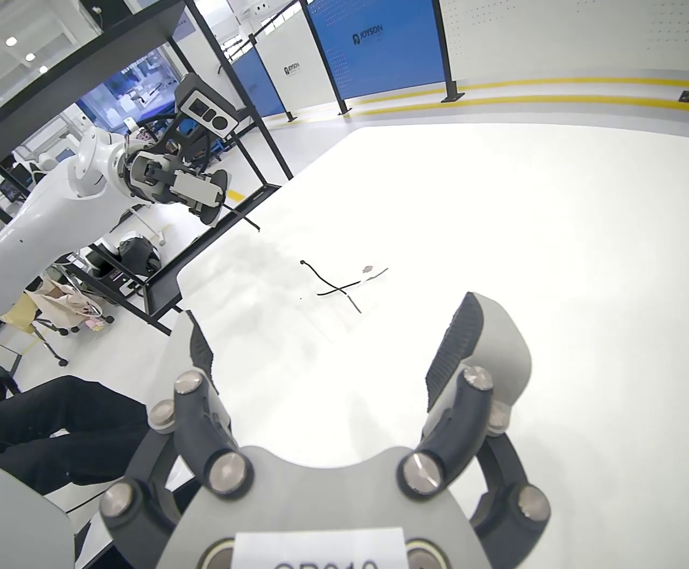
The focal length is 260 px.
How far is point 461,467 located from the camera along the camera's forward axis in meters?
0.063

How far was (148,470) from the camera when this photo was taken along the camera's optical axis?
0.227ft

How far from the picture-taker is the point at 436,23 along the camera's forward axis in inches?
54.95

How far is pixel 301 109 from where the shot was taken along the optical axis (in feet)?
7.388

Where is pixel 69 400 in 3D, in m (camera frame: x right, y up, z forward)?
(-0.647, -0.317, 0.581)

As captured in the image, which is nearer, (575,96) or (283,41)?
(575,96)

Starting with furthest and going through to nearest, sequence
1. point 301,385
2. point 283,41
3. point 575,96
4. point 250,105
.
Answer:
point 283,41 > point 575,96 > point 250,105 > point 301,385

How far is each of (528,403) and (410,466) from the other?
0.607 feet

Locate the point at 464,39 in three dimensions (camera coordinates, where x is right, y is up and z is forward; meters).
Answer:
(0.719, 1.299, 1.391)

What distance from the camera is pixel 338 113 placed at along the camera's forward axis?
7.358 feet

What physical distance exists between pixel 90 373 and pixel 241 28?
4.436 m

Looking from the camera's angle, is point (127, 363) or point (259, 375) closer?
point (259, 375)

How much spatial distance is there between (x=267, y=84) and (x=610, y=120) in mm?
2358

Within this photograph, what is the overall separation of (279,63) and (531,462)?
262.5cm

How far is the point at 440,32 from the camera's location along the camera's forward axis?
4.661 feet

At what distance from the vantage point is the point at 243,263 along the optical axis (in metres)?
0.461

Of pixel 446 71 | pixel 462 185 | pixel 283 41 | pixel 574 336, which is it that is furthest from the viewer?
pixel 283 41

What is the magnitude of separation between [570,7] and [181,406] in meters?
1.989

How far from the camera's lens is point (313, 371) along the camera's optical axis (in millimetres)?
272

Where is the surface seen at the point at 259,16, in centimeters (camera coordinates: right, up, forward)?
(-107.1, 349.7, 343.0)

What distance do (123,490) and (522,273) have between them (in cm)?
31.3

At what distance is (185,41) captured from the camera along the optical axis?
2.168m

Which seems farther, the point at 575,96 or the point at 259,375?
the point at 575,96
